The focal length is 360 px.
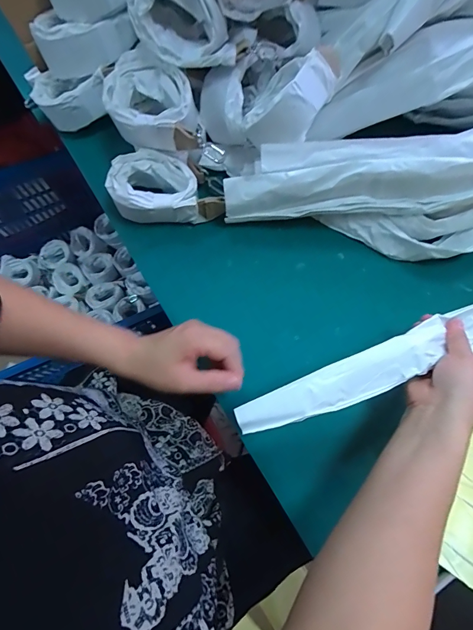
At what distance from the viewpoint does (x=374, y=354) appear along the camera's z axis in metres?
0.331

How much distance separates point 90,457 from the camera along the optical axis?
0.239 metres

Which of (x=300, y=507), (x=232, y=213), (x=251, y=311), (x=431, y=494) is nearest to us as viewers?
(x=431, y=494)

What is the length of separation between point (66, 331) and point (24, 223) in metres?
0.948

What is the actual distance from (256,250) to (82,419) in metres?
0.301

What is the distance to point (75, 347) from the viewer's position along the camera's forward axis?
0.342m

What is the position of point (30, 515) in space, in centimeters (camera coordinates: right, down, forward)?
(-11.5, 11.2, 19.9)

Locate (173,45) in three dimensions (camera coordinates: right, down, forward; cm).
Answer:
(-7.1, -30.6, 40.3)

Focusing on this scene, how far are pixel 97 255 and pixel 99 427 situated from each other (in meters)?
0.971

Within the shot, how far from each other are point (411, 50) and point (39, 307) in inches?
18.86

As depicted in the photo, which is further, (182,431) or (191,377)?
(182,431)

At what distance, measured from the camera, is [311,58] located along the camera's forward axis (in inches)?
14.45

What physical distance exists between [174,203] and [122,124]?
0.101 m

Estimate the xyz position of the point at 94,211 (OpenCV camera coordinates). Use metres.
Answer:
(-0.460, -0.334, 1.151)

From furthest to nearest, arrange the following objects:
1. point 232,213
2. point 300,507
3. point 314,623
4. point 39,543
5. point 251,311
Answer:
point 251,311
point 232,213
point 300,507
point 314,623
point 39,543

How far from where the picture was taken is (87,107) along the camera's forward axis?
0.450 meters

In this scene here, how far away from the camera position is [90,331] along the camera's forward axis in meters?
0.345

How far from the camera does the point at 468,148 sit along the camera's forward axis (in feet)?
1.271

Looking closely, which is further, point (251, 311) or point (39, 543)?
point (251, 311)

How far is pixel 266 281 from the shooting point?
479 millimetres

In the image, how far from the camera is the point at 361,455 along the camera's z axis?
388mm

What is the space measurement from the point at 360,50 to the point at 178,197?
0.832 feet

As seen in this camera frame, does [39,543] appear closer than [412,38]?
Yes
